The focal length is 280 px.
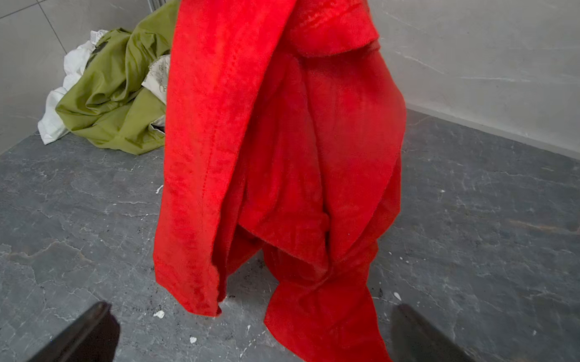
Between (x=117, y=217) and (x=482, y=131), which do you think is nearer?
(x=117, y=217)

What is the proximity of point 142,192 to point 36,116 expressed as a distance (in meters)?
0.42

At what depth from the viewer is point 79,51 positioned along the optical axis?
1.900 ft

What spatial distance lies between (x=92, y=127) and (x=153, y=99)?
121 mm

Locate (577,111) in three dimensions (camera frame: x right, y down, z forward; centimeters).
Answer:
(43.7, -10.3, 48.8)

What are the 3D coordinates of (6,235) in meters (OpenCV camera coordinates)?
(-0.441, 0.080, 0.392)

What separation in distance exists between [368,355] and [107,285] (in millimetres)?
324

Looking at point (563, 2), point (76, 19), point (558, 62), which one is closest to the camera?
point (563, 2)

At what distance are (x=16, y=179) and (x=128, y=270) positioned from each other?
1.025 feet

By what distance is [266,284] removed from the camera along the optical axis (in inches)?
14.48

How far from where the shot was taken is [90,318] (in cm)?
7.8

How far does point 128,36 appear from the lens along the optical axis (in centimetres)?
52.5

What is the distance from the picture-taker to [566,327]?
35.9cm

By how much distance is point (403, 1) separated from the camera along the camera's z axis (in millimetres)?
483

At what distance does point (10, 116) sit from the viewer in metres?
0.54

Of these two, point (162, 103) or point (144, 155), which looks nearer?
point (144, 155)

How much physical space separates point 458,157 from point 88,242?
59.3 centimetres

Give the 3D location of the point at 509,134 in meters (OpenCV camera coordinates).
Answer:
(0.375, -0.080, 0.537)

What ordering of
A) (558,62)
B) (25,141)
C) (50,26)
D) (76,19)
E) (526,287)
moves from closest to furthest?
(526,287), (558,62), (25,141), (50,26), (76,19)

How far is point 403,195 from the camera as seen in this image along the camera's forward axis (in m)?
0.45

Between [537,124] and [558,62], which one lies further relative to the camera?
[537,124]

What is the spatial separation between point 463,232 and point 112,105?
635 mm

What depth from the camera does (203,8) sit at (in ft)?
0.37
